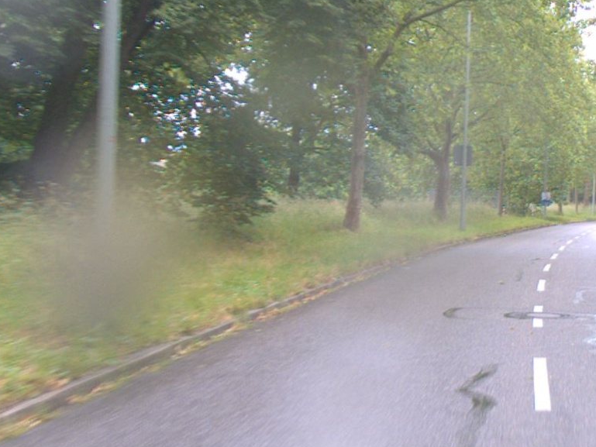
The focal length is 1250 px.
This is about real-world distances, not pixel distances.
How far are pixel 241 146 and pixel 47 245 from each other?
358 inches

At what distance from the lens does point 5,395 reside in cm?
874

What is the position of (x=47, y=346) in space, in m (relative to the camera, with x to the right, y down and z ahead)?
(-1.88, 0.89, 9.97)

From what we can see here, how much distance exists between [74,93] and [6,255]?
818 centimetres

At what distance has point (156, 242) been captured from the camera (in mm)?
22146

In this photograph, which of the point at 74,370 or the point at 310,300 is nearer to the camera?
the point at 74,370

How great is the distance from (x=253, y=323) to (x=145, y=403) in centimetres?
576

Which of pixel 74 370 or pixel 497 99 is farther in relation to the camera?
pixel 497 99

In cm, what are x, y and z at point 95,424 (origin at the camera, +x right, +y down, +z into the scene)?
(-128, 123, 836)

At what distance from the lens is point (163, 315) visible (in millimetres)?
13085

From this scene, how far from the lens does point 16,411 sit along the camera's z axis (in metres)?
8.47

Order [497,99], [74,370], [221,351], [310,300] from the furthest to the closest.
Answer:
1. [497,99]
2. [310,300]
3. [221,351]
4. [74,370]

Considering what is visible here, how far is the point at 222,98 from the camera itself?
27.7 meters

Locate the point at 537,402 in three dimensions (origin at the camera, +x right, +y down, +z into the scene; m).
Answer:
(1.74, 1.25, 9.00)

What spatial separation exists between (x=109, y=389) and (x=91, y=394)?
28 centimetres

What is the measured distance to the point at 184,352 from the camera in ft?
39.8

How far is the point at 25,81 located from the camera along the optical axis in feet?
81.8

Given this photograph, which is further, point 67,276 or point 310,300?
point 310,300

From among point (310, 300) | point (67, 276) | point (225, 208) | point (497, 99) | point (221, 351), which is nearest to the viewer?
point (221, 351)

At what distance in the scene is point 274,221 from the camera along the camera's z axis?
3137 centimetres

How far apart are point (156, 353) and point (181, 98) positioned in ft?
61.0

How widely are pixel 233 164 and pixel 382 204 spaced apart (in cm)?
2234

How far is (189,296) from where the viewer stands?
14.8m
